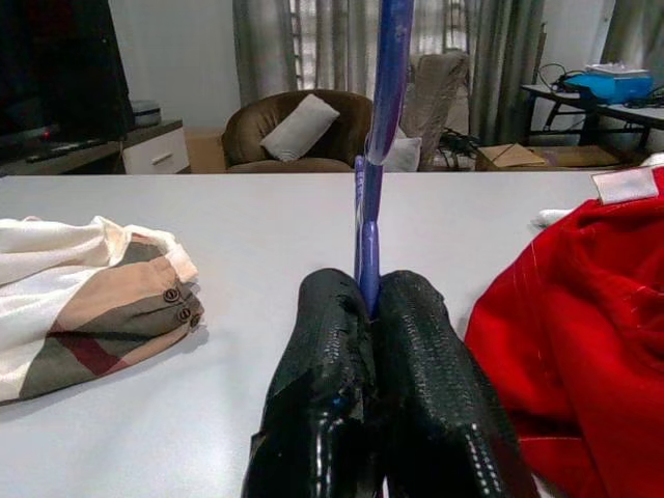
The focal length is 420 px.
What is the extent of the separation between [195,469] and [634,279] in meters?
0.249

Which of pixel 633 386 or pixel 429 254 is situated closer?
pixel 633 386

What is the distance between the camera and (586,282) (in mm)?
219

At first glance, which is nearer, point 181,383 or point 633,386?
point 633,386

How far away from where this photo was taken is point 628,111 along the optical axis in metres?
1.204

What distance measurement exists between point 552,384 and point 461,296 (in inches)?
5.72

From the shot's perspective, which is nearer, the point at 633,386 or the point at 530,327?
the point at 633,386

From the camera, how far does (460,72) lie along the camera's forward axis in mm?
1272

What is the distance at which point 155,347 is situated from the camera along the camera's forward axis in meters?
0.309

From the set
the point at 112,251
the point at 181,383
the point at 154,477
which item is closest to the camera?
the point at 154,477

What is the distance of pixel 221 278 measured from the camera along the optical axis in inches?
16.23

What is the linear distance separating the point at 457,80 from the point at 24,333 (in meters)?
1.296

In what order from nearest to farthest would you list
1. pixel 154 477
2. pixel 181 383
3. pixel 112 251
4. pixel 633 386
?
pixel 633 386 → pixel 154 477 → pixel 181 383 → pixel 112 251

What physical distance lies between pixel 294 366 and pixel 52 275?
313 millimetres

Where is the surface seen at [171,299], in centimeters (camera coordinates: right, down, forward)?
(-11.9, 4.1, 31.3)

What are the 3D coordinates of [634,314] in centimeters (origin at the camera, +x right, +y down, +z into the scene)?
(14.5, 3.4, 20.1)

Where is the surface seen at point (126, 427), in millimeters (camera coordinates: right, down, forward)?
(-121, 108, 247)

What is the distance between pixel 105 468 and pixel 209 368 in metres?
0.084

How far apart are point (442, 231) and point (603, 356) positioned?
301 mm

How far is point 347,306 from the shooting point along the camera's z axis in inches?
3.09

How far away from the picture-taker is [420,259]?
42.3cm

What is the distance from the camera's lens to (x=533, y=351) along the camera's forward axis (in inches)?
9.27

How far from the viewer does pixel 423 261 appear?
418 mm
